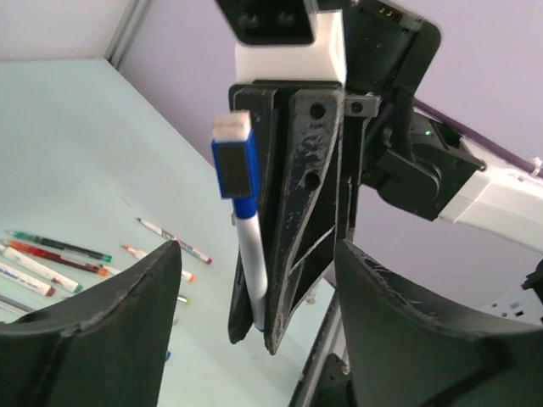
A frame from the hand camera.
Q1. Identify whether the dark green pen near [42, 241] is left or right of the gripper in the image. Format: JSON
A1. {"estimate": "left"}

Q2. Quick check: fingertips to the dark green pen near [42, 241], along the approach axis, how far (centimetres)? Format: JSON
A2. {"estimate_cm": 16.6}

